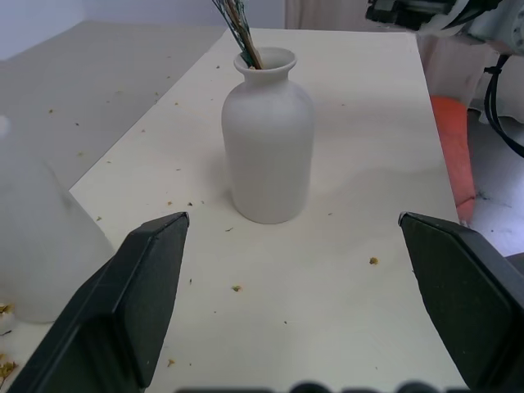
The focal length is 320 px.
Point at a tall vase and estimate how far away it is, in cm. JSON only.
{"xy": [268, 112], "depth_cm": 22.4}
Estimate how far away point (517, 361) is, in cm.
6.0
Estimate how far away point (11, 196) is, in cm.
17.2
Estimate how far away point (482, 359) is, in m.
0.067
